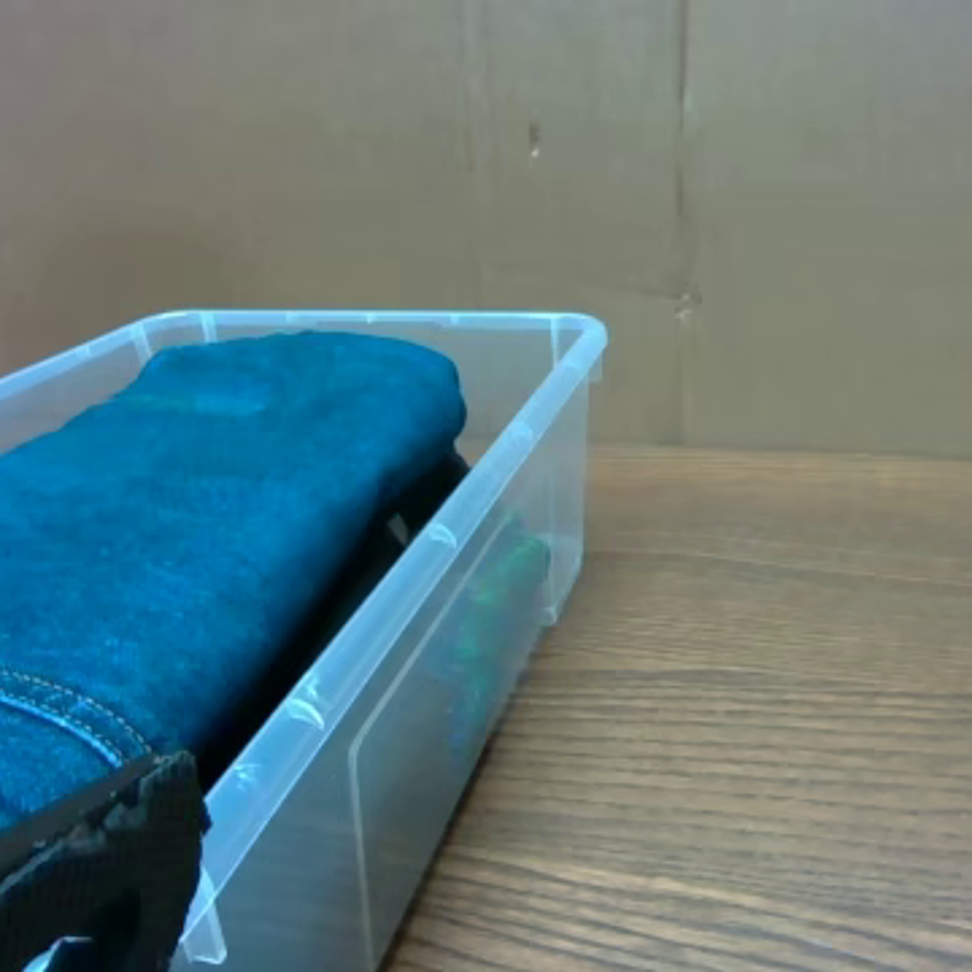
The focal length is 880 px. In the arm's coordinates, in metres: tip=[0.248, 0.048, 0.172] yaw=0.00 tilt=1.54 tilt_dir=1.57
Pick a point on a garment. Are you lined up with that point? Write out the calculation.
Garment: at (36, 633)
Spot straight below the gripper: below the image
Error right in the image ≈ -0.162 m
Error up in the image ≈ 0.126 m
Image right, in the arm's axes = (cos(yaw), sin(yaw)) = (cos(0.00), sin(0.00)) = (1.000, 0.000)
Image up, in the arm's axes = (-sin(yaw), cos(yaw)) = (0.000, 1.000)
Move = error right · image right + error up · image up = -0.162 · (1.000, 0.000) + 0.126 · (0.000, 1.000) = (-0.162, 0.126) m
Target = tip + move = (0.248, 0.048) + (-0.162, 0.126) = (0.086, 0.174) m
Distance to move = √((-0.162)² + 0.126²) = 0.205 m
Lined up (within 0.02 m)? 0.205 ≥ 0.02, so no
